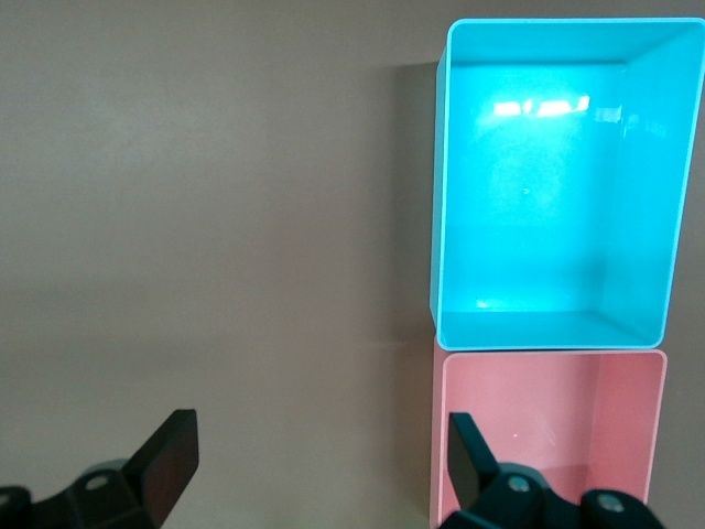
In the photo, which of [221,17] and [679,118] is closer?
[679,118]

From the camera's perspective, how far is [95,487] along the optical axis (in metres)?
0.103

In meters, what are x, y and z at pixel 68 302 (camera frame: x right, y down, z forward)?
(-0.363, 0.046, 0.536)

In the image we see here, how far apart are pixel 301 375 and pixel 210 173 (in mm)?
277

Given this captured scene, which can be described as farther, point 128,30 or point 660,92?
point 128,30

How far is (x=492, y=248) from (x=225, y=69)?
0.379 m

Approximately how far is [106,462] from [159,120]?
1.521ft

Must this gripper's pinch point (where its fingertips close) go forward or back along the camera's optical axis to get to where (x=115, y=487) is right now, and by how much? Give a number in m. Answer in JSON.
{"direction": "back", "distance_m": 0.059}

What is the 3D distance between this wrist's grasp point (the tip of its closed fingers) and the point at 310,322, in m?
0.382

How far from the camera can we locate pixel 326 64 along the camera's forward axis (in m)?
0.482

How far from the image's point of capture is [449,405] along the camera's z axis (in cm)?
56.3

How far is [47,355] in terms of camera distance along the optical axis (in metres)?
0.550

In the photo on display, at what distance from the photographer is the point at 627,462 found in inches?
20.15

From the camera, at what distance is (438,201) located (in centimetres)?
46.1

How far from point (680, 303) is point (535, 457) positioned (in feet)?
0.905

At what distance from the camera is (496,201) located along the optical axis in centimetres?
51.5

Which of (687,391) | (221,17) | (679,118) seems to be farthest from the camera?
(687,391)

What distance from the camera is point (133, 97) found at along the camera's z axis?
487 mm

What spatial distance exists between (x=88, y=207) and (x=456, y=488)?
53.7 centimetres

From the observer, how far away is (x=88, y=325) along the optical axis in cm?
54.2

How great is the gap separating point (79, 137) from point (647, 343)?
26.62 inches

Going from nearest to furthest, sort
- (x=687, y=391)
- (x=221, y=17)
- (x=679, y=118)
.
(x=679, y=118)
(x=221, y=17)
(x=687, y=391)

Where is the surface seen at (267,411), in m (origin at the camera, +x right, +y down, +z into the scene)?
(-0.118, 0.194, 0.567)

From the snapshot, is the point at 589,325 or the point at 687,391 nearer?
the point at 589,325

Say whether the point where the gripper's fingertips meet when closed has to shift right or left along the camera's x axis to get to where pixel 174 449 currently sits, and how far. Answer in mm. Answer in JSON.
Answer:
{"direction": "left", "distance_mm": 45}

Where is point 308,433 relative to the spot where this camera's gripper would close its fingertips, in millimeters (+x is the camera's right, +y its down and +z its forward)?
(-52, 166, 410)

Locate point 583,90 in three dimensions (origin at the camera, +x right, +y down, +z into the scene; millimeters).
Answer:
(264, -203, 489)
